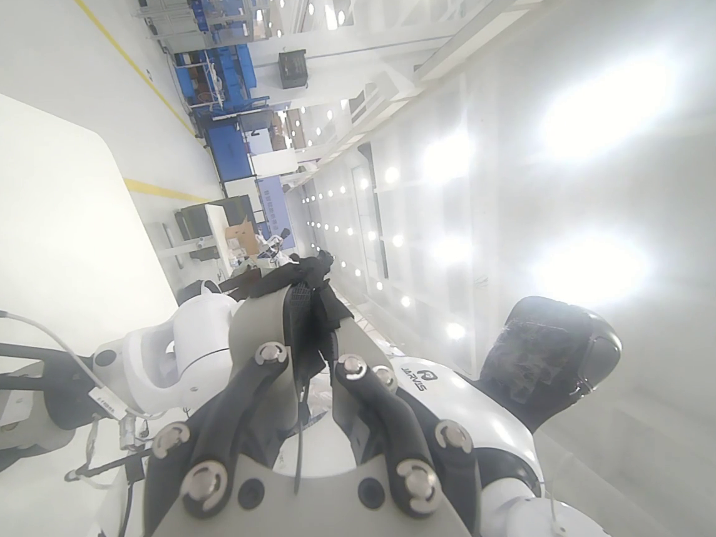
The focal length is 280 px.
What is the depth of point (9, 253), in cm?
38.0
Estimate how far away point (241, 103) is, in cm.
568.2
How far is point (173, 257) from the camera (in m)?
2.912
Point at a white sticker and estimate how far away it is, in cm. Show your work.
Position in the image: (116, 407)
Opposite edges: (94, 388), (124, 415)
Apparent size = √((124 - 94)² + (415 - 388)²) = 40 px
Physical size ≈ 3.3 cm
Distance = focal length × physical size / apparent size = 280 × 3.3 / 40 = 23.1 cm
